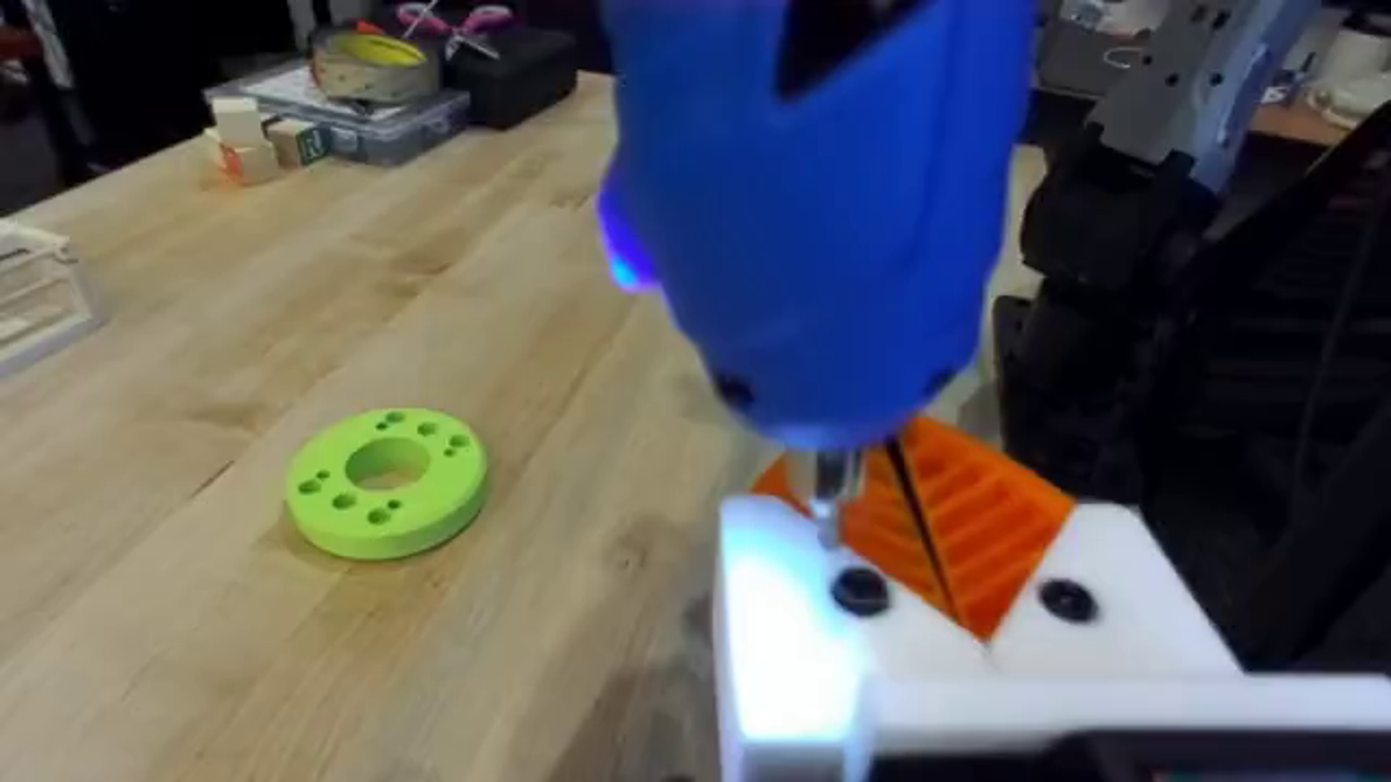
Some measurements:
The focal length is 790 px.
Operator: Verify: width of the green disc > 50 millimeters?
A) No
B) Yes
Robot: B
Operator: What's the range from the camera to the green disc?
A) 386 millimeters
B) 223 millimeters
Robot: A
